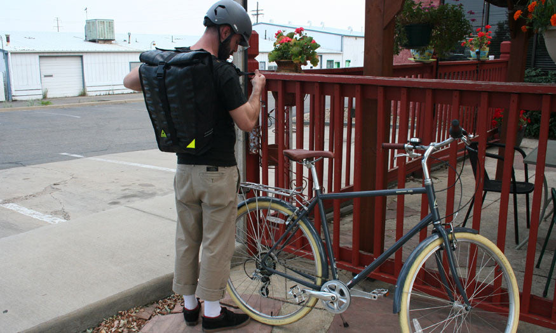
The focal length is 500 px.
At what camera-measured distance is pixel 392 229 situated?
4711 mm

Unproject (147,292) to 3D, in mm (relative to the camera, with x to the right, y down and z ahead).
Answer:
(-885, 855, 3354)

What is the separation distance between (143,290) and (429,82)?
7.42ft

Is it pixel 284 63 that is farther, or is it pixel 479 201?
pixel 284 63

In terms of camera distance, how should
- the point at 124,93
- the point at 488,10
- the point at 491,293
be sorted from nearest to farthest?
the point at 491,293 < the point at 488,10 < the point at 124,93

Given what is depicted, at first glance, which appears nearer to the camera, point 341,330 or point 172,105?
point 172,105

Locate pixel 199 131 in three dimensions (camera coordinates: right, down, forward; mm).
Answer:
(-404, -181, 2562)

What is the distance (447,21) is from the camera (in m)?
5.73

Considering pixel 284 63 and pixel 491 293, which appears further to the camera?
pixel 284 63

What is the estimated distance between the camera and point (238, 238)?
157 inches

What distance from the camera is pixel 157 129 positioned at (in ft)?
8.73

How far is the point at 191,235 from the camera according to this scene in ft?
9.62

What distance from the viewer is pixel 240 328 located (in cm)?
308

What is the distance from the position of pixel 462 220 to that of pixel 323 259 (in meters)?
2.45

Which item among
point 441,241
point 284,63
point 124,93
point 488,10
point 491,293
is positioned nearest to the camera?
point 441,241

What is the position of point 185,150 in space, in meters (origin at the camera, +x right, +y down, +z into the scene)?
(-0.48, -0.09, 2.60)

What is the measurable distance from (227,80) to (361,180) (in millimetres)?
1309

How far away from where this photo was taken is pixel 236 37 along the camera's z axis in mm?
2691

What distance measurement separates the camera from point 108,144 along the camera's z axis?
10.8m

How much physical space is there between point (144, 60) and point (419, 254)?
1733mm

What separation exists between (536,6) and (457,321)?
2.19 m

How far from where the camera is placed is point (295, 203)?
12.3ft

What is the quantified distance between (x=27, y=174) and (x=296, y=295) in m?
6.12
